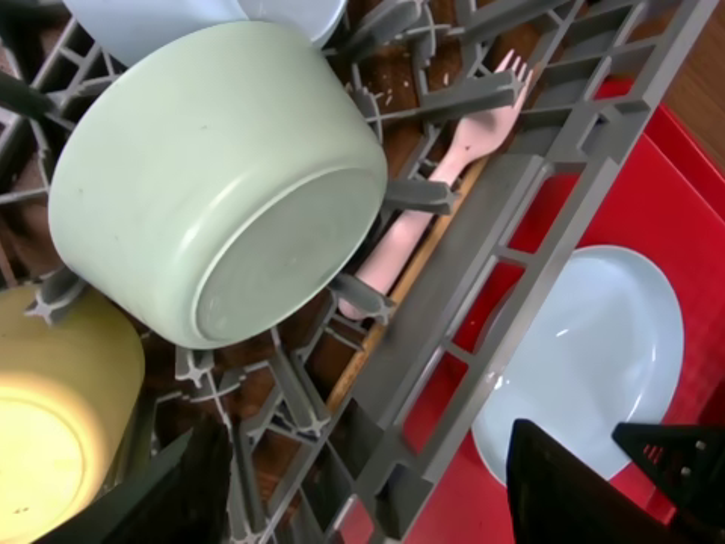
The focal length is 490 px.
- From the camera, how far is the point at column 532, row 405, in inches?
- 13.6 inches.
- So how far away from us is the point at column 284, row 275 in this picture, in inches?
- 6.8 inches.
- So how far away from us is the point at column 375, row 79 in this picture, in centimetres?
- 26.8 centimetres.
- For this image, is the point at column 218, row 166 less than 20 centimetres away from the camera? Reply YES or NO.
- YES.
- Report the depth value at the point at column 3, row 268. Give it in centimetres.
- 22.4 centimetres.
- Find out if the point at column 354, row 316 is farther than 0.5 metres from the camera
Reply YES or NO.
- NO.
